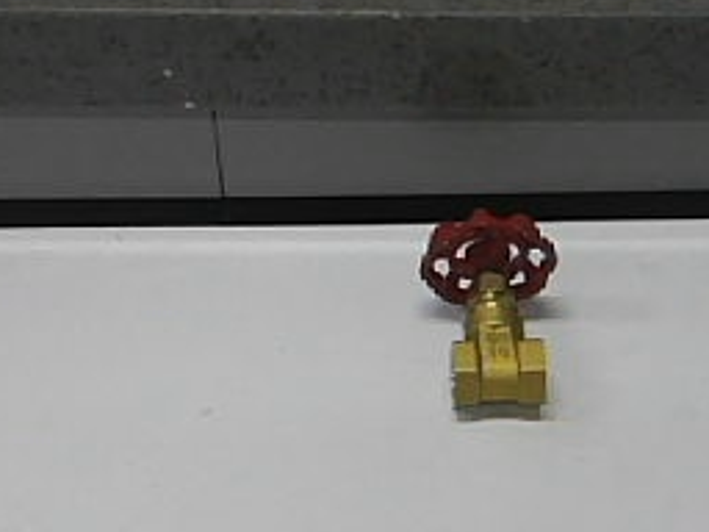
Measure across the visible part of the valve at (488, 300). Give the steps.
True span ≈ 7.3 cm
Edges: (488, 211), (488, 403)
Apparent span = 403 - 211 = 192 px
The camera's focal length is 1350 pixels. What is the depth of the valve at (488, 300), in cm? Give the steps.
Depth = focal length × true span / apparent span = 1350 × 7.3 / 192 = 51.3 cm
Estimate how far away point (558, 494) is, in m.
0.468
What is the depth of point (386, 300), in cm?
54.2
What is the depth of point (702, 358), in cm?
52.1
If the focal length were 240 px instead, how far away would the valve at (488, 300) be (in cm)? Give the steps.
Depth = focal length × true span / apparent span = 240 × 7.3 / 192 = 9.1 cm
